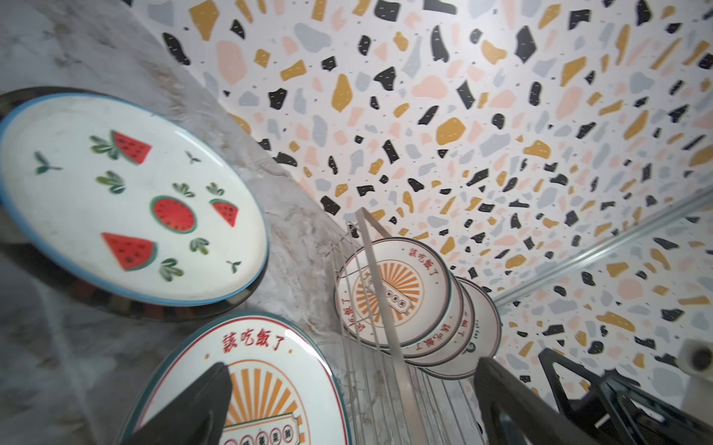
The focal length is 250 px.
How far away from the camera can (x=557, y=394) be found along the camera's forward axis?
279 mm

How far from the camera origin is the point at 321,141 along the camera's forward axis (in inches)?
21.81

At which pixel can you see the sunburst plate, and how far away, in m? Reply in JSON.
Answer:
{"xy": [270, 366], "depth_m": 0.240}

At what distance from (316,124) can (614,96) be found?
663mm

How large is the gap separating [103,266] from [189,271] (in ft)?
0.196

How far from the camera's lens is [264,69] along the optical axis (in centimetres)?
46.9

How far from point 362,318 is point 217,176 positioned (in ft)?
0.886

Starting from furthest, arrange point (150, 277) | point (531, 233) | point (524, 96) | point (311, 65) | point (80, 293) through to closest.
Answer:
point (531, 233), point (524, 96), point (311, 65), point (150, 277), point (80, 293)

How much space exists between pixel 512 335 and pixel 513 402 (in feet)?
3.146

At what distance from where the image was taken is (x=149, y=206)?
0.226 meters

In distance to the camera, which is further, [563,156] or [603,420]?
[563,156]

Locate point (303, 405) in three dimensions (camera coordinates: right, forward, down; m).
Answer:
(-0.048, 0.250, 0.160)

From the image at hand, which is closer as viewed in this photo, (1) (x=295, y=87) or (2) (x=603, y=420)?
(2) (x=603, y=420)

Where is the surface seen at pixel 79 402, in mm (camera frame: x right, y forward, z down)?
(-159, 145, 91)

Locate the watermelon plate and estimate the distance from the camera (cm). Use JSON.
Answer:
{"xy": [115, 193], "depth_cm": 20.6}

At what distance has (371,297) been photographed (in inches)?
15.67

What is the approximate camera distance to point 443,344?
36.6 centimetres

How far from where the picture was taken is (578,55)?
1.650 ft

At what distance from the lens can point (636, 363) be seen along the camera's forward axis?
651mm
